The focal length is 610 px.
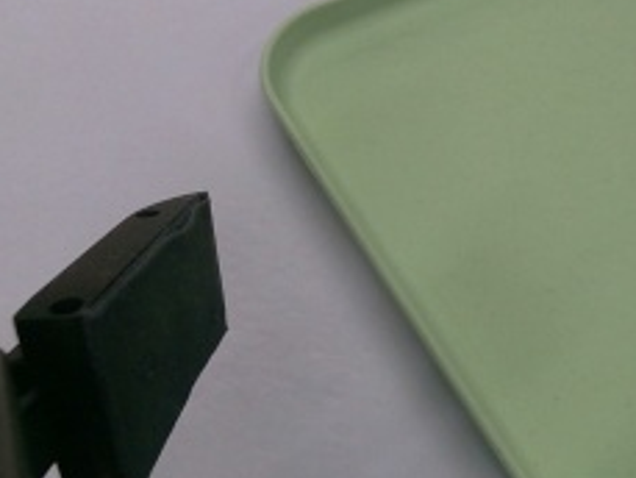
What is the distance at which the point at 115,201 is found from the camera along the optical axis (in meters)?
0.205

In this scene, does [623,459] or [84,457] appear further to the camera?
[623,459]

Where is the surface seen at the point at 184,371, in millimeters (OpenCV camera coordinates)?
(-20, 21, 98)

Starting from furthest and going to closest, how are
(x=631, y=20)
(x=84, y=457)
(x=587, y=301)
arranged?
(x=631, y=20)
(x=587, y=301)
(x=84, y=457)

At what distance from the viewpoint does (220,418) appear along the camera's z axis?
0.170 metres

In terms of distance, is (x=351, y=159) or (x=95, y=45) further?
(x=95, y=45)

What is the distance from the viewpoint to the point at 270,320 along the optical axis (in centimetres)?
18.2

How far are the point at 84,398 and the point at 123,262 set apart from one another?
1.9 centimetres

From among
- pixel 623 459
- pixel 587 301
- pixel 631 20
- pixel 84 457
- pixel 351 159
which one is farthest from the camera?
pixel 631 20

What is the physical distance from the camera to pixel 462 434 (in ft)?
0.533

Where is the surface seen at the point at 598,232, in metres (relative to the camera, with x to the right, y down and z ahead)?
(0.091, -0.002, 0.185)

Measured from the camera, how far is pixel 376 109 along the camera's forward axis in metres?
0.213

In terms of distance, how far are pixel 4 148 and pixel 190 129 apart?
6.1cm

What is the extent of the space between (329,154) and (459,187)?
1.78 inches

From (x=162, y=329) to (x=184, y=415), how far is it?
8.9 cm

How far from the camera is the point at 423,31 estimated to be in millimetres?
229

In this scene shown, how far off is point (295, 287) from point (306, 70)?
0.277ft

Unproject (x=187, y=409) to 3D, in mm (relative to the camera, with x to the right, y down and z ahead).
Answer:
(-35, 47, 172)

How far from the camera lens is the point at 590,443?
0.156m

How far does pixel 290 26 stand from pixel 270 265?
0.297 feet

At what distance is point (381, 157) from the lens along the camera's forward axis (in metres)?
0.204

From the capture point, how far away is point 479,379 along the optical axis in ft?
0.545

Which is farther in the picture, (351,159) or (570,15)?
(570,15)
